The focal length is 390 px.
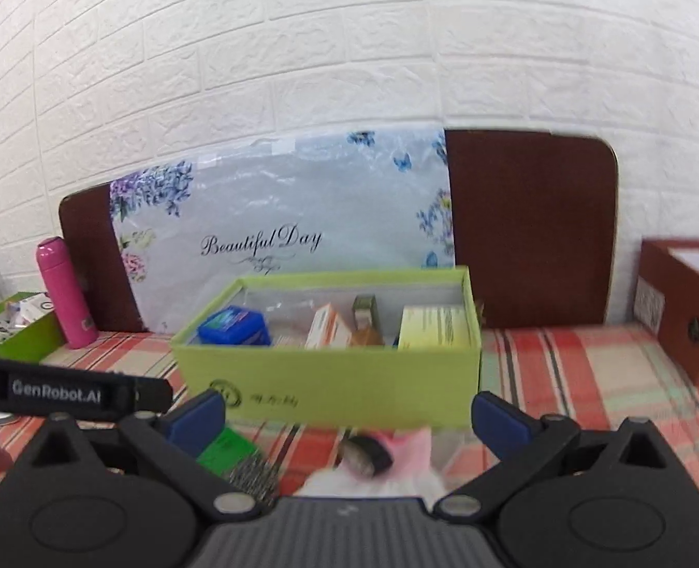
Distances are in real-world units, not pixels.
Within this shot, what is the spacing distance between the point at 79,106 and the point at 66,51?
12.6 cm

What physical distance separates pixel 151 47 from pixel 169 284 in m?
0.361

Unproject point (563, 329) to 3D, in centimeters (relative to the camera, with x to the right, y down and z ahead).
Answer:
(26.5, 5.4, 42.4)

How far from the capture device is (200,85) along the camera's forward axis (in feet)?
1.441

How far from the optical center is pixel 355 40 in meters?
0.389

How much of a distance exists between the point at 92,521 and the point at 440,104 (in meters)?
0.459

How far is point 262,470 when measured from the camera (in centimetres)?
26.2

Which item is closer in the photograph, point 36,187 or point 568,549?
point 568,549

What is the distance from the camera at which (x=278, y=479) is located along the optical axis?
0.916ft

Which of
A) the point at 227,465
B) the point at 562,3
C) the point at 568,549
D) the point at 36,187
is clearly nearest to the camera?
the point at 568,549

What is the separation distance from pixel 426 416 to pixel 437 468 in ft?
0.155

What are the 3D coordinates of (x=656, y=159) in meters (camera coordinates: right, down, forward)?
(0.394, -0.165, 0.359)

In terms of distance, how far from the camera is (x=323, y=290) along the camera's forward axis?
1.479 ft

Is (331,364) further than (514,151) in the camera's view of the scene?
No

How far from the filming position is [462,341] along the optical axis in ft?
1.095

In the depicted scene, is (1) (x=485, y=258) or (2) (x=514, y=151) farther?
(1) (x=485, y=258)

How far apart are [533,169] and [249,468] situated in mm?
410

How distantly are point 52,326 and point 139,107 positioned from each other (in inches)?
16.15

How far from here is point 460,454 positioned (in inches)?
11.28

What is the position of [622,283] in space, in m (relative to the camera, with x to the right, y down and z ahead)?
(0.368, -0.005, 0.426)

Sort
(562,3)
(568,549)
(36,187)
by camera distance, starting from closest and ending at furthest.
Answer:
(568,549) < (562,3) < (36,187)

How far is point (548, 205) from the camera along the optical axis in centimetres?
39.7

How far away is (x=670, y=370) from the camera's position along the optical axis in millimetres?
302
